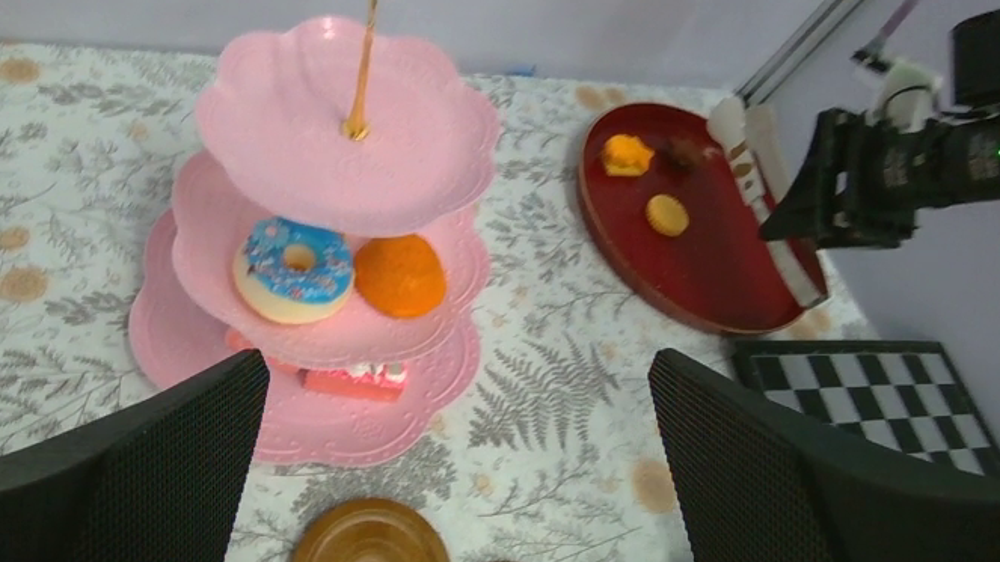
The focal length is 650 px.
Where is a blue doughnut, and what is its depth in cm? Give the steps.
Pixel: (319, 284)
Edges: (244, 248), (351, 276)
Apparent span = √((351 - 244)² + (276 - 248)²) = 111 px
Actual span ≈ 6.1 cm
Depth = focal length × actual span / apparent span = 650 × 6.1 / 111 = 35.7 cm
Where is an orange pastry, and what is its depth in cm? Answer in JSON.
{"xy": [398, 284], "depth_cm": 40.3}
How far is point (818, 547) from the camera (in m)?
0.079
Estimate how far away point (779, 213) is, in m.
0.556
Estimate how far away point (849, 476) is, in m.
0.074
